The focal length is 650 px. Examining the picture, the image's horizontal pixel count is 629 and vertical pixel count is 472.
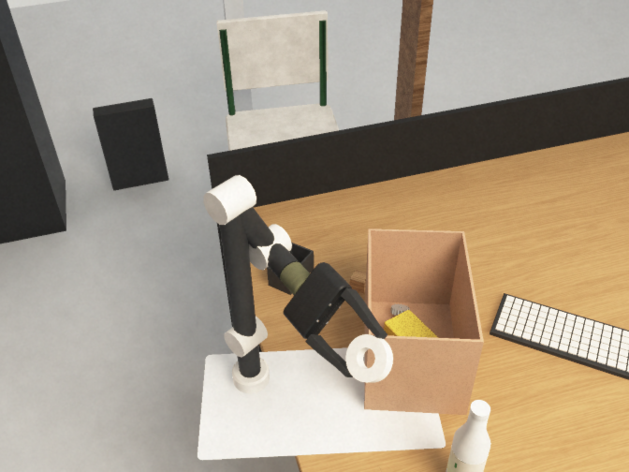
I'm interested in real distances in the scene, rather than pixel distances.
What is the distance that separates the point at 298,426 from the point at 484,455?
36.8 centimetres

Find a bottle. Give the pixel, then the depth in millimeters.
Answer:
(471,441), 1057 millimeters

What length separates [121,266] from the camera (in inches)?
103.79

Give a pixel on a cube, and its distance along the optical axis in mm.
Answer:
(358, 281), 1524 mm

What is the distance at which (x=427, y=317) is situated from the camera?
147.9 cm

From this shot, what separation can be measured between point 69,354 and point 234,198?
61.25 inches

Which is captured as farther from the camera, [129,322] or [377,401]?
[129,322]

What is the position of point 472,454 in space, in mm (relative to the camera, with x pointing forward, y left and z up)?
(1065, -257, -356)

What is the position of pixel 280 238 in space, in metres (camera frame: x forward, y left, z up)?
(1.134, 0.060, -0.004)

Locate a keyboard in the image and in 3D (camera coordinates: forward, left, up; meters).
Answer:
(570, 336), at (1.413, -0.550, -0.217)

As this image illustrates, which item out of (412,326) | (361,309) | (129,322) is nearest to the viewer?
(361,309)

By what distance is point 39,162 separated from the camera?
2571mm

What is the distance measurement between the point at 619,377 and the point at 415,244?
19.39 inches

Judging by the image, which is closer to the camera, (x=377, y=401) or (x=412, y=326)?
(x=377, y=401)

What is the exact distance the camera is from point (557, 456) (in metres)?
1.217

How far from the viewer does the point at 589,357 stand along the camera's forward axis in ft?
4.497

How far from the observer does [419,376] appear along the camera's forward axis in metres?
1.215

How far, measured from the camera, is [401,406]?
4.207 feet

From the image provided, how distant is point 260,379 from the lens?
4.306 feet

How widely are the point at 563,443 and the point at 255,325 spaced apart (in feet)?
2.041
